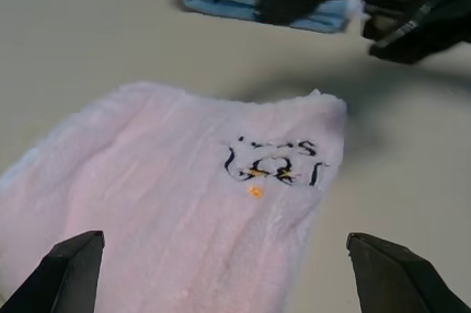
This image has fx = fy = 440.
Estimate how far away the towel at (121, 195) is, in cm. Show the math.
Real size ≈ 13.3 cm
Edges: (24, 156), (299, 267)
Apparent size = √((299 − 24)² + (267 − 156)²) = 297 px
Distance from the camera = focal length × real size / apparent size = 440 × 13.3 / 297 = 19.7 cm
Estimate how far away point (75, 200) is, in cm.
18.9
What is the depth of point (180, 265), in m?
0.17
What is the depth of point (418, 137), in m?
0.29
